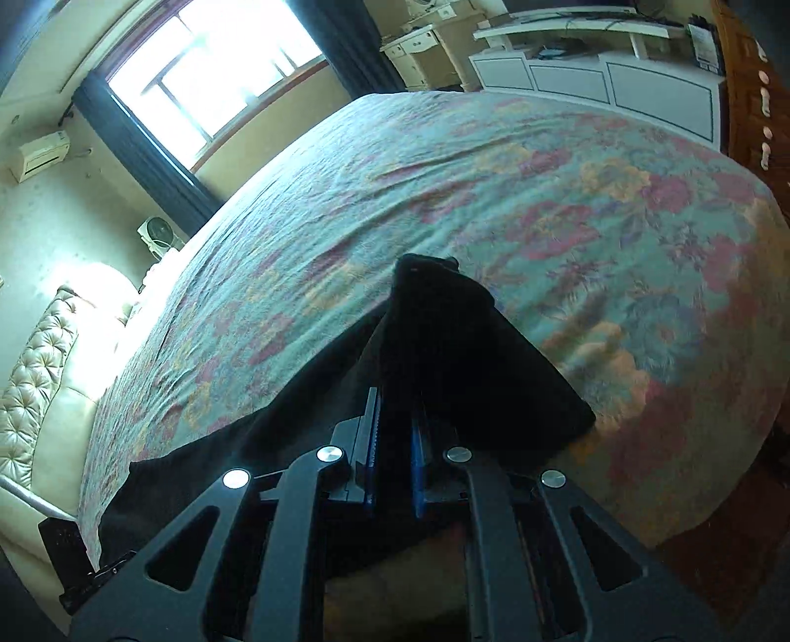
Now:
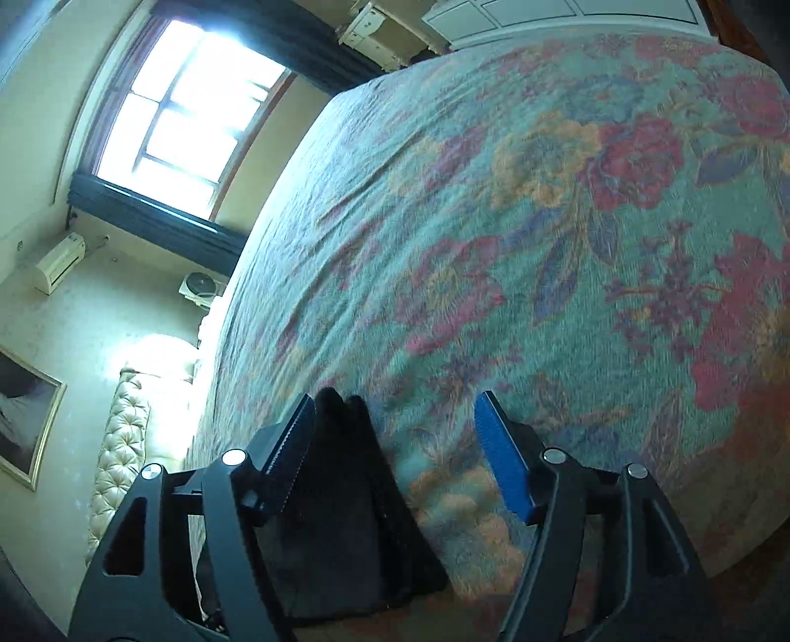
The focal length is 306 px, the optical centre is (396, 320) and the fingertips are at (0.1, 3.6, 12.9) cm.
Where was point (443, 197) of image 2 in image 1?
[539, 180]
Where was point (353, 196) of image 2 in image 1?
[429, 164]
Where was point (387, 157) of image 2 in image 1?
[469, 146]
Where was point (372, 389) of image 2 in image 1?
[484, 283]
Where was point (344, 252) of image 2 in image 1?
[427, 197]
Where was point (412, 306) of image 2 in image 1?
[523, 233]
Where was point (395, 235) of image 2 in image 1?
[494, 193]
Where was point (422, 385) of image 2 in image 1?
[542, 277]
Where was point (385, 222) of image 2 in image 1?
[479, 184]
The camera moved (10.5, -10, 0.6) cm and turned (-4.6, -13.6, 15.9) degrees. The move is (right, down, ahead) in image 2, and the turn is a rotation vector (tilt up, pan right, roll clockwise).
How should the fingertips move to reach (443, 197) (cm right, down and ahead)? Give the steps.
Same point in image 1: (539, 180)
Lens distortion: too large to triangulate
Depth by eye ~ 17.4 cm
Right of the camera ~ 2.9 cm
Down from the camera ~ -7.4 cm
Offset = (right, down, depth) - fingertips = (2.9, -7.4, 17.4) - (0.1, 3.6, 12.9) = (2.8, -11.0, 4.5) cm
If I closed now, would that point be between the fingertips? no
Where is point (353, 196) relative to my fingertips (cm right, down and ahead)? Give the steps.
Same point in image 1: (429, 164)
Lens distortion: large, but it has little effect on this depth
With the camera's turn undone = (429, 164) rotated by (4.6, 13.6, -15.9) degrees = (455, 111)
Shift in x = 455 - 353 = 102 px
Pixels from centre = 455 - 396 = 59 px
Depth = (focal length * move right - pixels from centre * move ahead) / shift = (306 * 10.5 - 59 * 0.6) / 102 = (3213 - 35.4) / 102 = 3177.6 / 102 = 31.2 cm
Right of the camera ~ -4.6 cm
Down from the camera ~ -13.5 cm
Offset = (right, down, depth) - fingertips = (-4.6, -13.5, 31.2) - (0.1, 3.6, 12.9) = (-4.7, -17.1, 18.3) cm
If I closed now, would that point be between the fingertips? no
